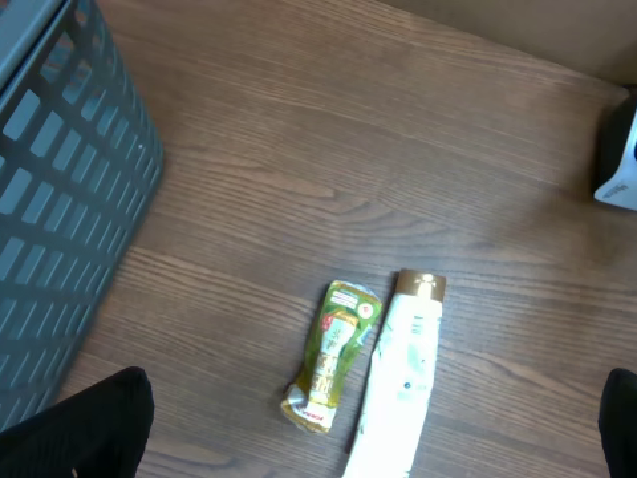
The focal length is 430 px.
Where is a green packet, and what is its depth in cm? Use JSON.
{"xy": [351, 310], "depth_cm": 39.9}
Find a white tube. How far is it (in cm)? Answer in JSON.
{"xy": [401, 376], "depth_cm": 40.7}
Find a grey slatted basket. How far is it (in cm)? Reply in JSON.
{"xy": [53, 173], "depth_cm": 25.9}
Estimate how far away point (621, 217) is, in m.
0.508
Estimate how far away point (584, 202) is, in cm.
50.6
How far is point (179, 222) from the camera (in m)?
0.446
